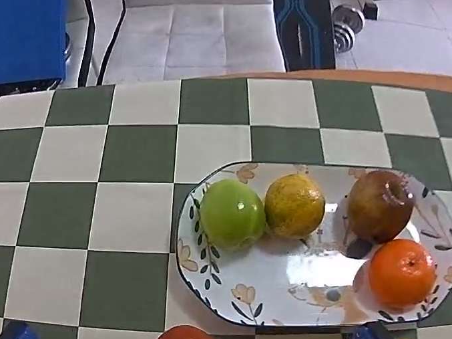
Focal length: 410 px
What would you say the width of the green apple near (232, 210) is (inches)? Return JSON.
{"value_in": 2.1}
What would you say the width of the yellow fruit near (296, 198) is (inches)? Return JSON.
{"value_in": 2.0}
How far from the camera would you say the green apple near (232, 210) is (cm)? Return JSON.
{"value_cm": 33.1}
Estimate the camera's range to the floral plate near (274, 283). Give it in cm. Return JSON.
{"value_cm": 35.2}
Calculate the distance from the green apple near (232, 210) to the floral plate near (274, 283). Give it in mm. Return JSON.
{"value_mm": 79}
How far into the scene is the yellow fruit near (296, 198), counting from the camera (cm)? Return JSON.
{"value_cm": 33.0}
